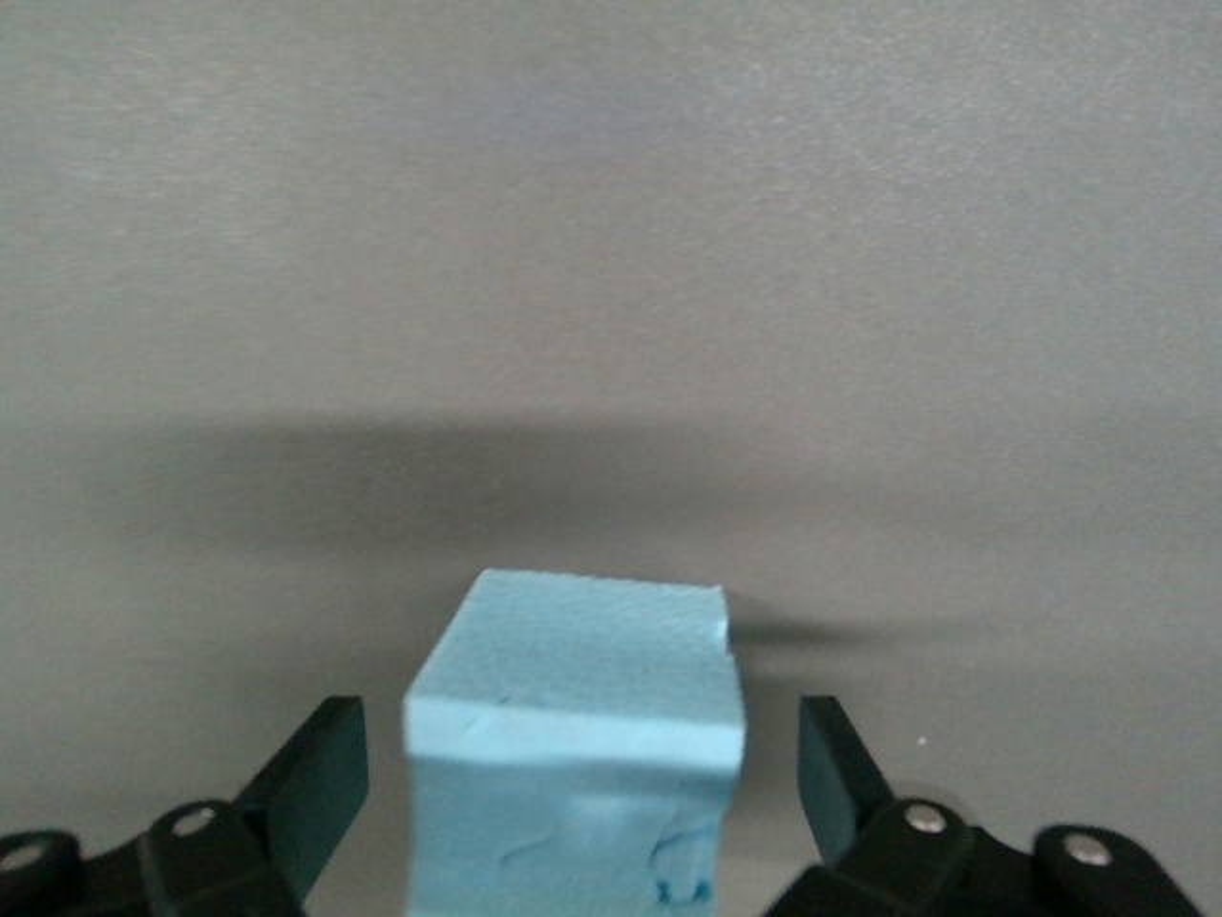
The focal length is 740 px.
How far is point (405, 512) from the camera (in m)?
0.178
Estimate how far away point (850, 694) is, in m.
0.184
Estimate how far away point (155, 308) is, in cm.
17.0
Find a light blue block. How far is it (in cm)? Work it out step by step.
Position in the image: (575, 730)
Endpoints: (405, 743), (743, 743)
Span in pixels = 743 - 405 = 338 px
Actual span: about 5.7 cm
Depth = focal length * actual span / span in pixels = 740 * 5.7 / 338 = 12.5 cm
